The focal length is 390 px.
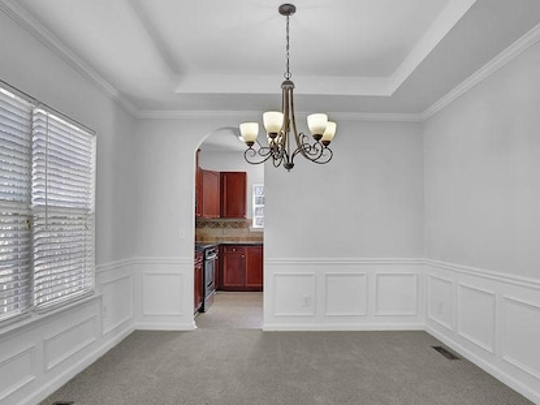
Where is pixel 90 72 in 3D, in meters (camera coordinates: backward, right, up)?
(-3.60, -1.61, 1.16)

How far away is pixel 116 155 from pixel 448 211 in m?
3.64

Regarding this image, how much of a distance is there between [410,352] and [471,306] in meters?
0.76

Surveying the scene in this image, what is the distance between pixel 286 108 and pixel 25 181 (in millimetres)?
1922

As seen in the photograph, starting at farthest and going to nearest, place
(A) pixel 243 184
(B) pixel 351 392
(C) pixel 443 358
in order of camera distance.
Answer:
(A) pixel 243 184 → (C) pixel 443 358 → (B) pixel 351 392

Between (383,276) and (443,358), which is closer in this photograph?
(443,358)

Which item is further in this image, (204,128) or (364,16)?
(204,128)

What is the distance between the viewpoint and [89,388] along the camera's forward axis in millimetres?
3003

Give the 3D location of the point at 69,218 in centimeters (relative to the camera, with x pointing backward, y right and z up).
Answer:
(-326, -165, -14)

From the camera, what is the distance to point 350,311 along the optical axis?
4723 millimetres

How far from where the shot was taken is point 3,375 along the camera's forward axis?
2.43m

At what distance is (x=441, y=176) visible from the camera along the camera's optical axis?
4349 millimetres

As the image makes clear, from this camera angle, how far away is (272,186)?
4.84 m

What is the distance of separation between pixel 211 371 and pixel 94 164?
2.19m

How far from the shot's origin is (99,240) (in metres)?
3.84

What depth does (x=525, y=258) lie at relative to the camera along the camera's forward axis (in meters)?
2.89

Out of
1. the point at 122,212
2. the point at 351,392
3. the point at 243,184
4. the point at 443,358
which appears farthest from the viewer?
the point at 243,184

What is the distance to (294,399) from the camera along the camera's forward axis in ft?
9.12

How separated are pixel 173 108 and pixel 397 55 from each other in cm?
259

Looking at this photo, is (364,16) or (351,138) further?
(351,138)

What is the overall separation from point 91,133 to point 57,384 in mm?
2141

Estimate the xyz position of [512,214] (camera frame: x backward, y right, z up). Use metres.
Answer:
(-3.06, 1.93, -0.10)

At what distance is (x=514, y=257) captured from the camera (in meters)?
3.01
